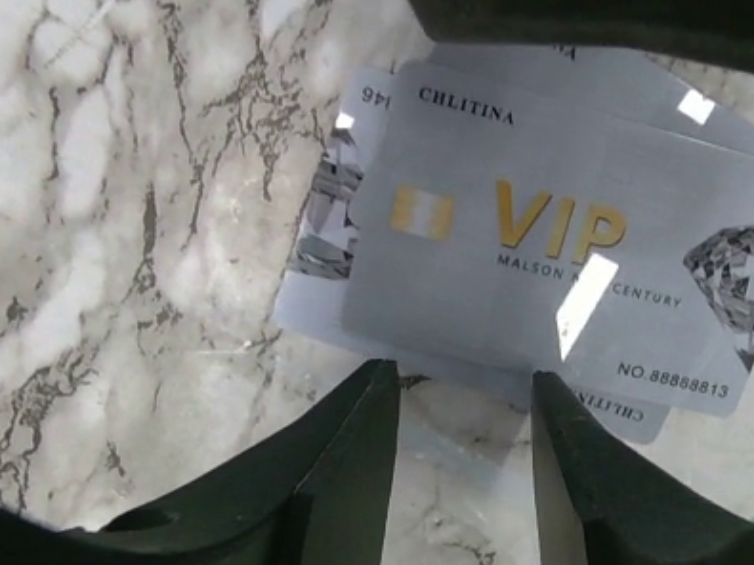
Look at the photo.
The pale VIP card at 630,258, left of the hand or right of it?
Right
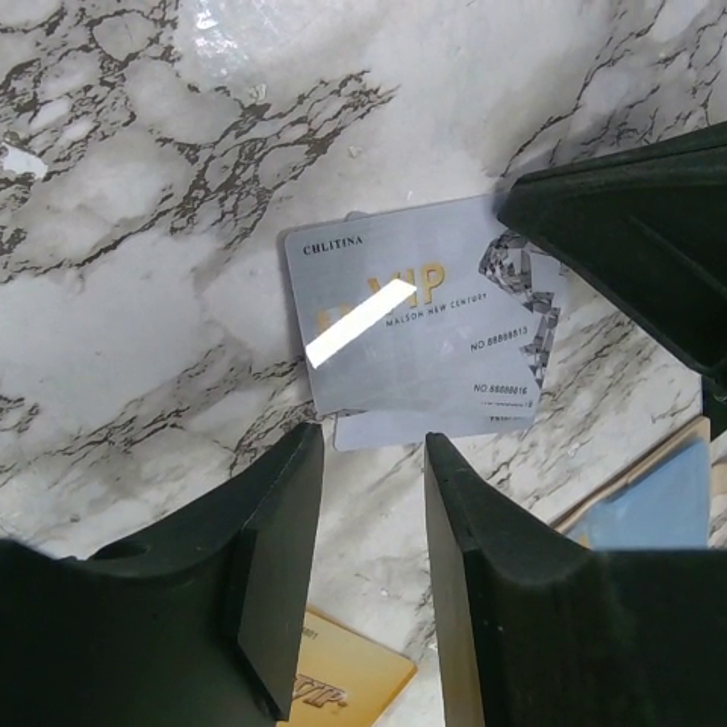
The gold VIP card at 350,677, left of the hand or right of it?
Left
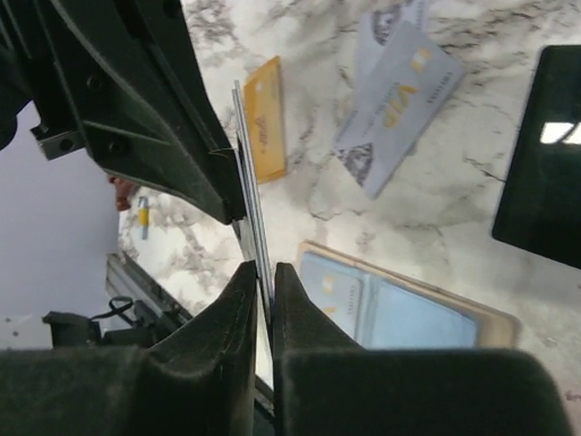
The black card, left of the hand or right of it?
Right
